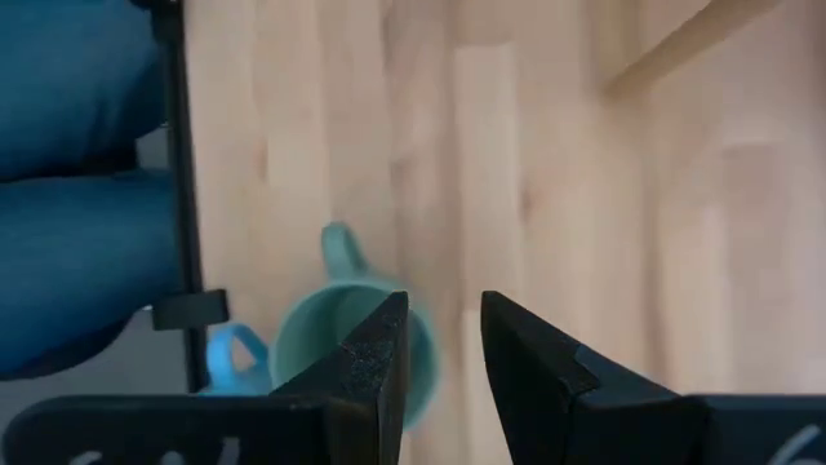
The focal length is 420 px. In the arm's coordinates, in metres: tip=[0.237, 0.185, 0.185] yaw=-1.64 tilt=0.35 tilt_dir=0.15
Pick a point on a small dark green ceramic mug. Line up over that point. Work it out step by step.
Small dark green ceramic mug: at (307, 333)
Where the gripper would land: (445, 254)
Gap right in the picture ≈ -0.082 m
Gap up in the picture ≈ -0.043 m
Picture right, in the arm's axes = (cos(yaw), sin(yaw)) = (cos(-1.64), sin(-1.64)) = (-0.069, -0.998)
Picture up, in the arm's axes = (-sin(yaw), cos(yaw)) = (0.998, -0.069)
Move = gap right × picture right + gap up × picture up = -0.082 × (-0.069, -0.998) + (-0.043) × (0.998, -0.069) = (-0.037, 0.085) m
Target = tip + move = (0.237, 0.185) + (-0.037, 0.085) = (0.200, 0.270) m
Length of the move = √((-0.037)² + 0.085²) = 0.093 m
Lined up before the move (within 0.02 m)? 0.093 ≥ 0.02, so no
